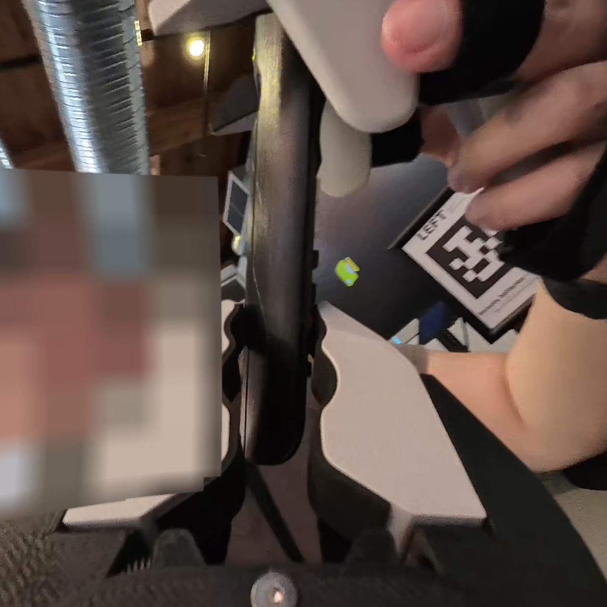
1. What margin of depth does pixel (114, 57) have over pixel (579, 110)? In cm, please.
Approximately 179.0 cm.
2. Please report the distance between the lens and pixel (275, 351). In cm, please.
Approximately 11.8 cm.
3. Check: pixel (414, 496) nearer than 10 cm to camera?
Yes.
